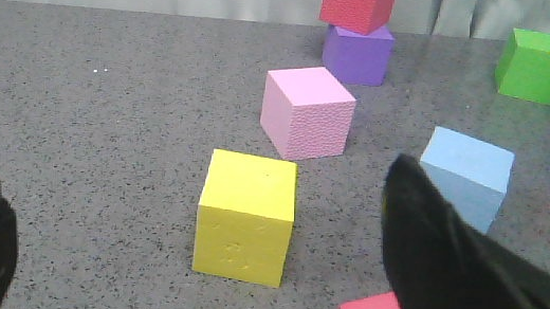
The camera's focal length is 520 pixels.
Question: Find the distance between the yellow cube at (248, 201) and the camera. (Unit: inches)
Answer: 13.0 in.

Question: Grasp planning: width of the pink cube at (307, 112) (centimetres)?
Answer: 9.2 cm.

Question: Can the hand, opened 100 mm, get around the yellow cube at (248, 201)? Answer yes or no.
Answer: Yes.

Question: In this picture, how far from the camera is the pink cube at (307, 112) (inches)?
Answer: 17.5 in.

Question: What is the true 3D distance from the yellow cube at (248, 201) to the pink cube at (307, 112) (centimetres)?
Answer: 14.0 cm.

